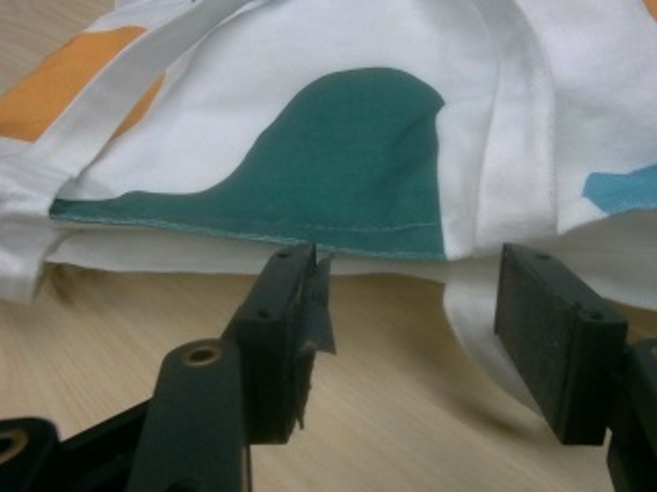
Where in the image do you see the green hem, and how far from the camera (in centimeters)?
[241, 220], 18.8 centimeters

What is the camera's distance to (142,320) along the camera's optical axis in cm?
20.2

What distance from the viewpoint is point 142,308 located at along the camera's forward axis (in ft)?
0.677

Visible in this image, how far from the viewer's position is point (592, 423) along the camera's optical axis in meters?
0.070

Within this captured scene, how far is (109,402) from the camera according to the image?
0.598 feet

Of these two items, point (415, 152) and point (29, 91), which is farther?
point (29, 91)

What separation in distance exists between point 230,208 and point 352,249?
0.061m

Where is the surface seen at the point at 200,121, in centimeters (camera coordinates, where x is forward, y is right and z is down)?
(23.9, -6.6, -6.5)

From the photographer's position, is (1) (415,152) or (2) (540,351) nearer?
(2) (540,351)

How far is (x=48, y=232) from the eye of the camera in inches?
8.65

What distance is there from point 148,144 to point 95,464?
207 millimetres

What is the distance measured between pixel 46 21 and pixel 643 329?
0.511m

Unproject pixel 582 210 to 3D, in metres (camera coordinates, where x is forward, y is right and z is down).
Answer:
(0.124, 0.074, -0.010)

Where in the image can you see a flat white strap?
[87,124]

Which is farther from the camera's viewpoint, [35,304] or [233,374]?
[35,304]

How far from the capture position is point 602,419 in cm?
6.9

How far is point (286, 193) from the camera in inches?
7.61

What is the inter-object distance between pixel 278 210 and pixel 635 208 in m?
0.129

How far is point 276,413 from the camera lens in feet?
0.245
